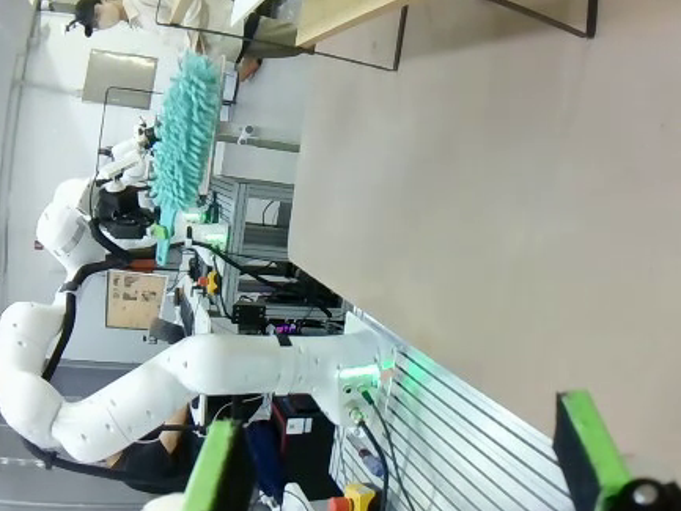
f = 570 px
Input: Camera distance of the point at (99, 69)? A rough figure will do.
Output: 203 inches
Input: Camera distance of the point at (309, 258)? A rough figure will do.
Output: 44 inches
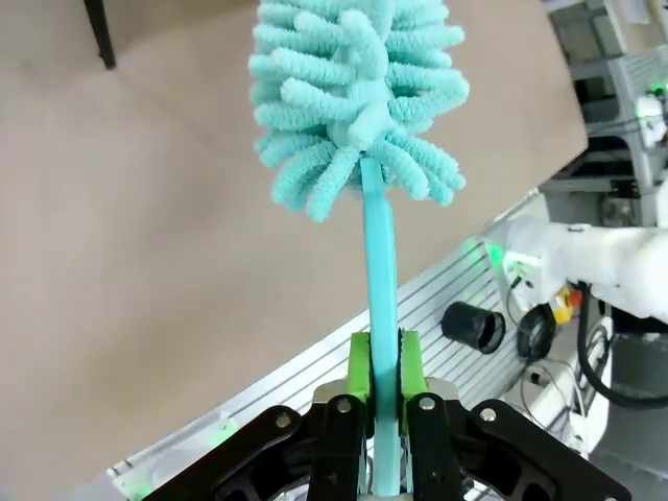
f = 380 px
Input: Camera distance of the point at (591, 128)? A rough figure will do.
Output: 59 inches
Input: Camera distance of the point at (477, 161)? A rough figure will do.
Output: 21 inches
